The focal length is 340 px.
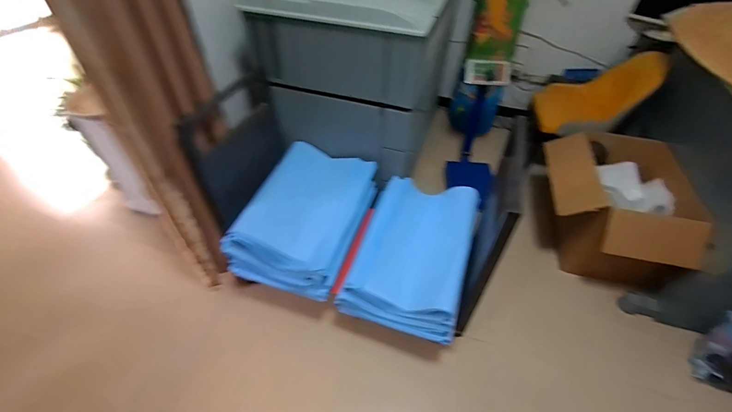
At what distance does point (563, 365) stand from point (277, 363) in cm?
171.2

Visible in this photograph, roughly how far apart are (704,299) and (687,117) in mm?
980

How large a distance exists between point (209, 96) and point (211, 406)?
1.51 m

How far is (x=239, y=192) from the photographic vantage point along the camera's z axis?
157.7cm

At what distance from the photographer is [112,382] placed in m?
1.58

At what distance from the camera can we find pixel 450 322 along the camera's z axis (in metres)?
1.26

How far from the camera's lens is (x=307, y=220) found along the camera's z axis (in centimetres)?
147.2

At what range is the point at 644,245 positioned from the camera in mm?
1622

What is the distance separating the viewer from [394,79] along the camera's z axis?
1.39 m

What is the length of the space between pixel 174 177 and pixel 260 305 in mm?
877

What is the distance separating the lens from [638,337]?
184.1 centimetres

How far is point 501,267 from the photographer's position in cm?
231.3

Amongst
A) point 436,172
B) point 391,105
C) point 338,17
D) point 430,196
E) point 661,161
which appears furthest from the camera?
point 436,172

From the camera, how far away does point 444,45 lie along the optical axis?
256.0 cm

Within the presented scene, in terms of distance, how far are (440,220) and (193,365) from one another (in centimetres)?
145.8

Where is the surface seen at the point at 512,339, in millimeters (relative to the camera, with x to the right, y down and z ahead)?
(959, 874, 2232)

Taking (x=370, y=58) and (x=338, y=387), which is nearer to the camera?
(x=370, y=58)

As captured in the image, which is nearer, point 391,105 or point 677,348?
point 391,105

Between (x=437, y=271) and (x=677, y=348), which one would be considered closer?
(x=437, y=271)

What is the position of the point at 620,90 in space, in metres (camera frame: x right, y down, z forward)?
(1.624, -0.739, 2.173)

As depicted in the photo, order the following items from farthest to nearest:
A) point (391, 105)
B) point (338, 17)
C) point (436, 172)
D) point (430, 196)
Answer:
point (436, 172) > point (430, 196) > point (391, 105) > point (338, 17)

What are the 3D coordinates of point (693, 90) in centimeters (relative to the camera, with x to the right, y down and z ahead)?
(179.7, -63.1, 186.3)

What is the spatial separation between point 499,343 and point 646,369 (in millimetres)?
758
